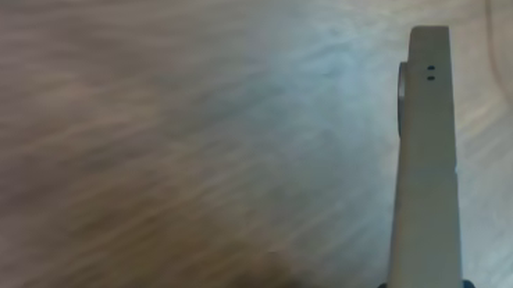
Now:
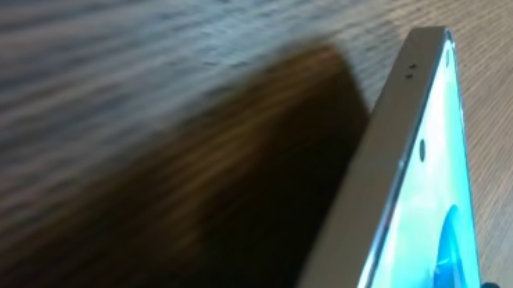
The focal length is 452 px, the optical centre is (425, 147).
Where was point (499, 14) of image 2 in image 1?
out of view
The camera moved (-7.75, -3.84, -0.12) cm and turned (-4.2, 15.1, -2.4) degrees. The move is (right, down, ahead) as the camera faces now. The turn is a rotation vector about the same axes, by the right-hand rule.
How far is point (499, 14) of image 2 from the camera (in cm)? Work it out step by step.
In image 1: out of view, so can't triangulate
Depth ≈ 18.0 cm
